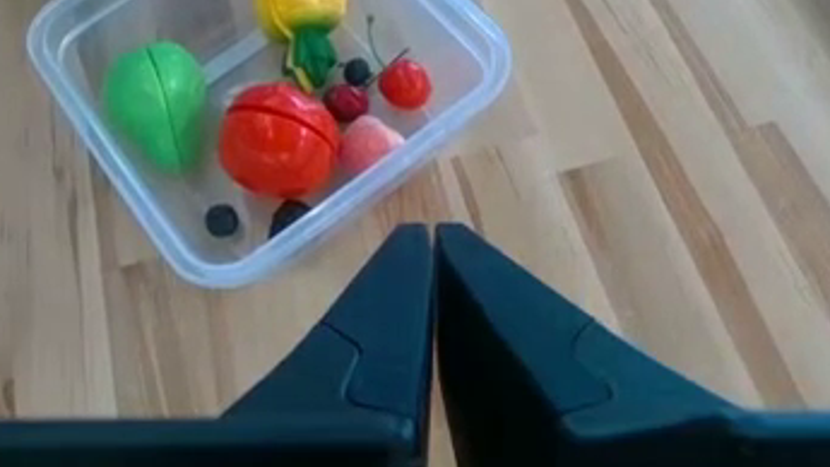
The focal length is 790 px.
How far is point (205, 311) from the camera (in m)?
0.360
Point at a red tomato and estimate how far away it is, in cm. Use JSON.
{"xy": [280, 138], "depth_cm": 34.9}
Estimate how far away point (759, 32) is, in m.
0.415
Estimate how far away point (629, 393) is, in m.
0.063
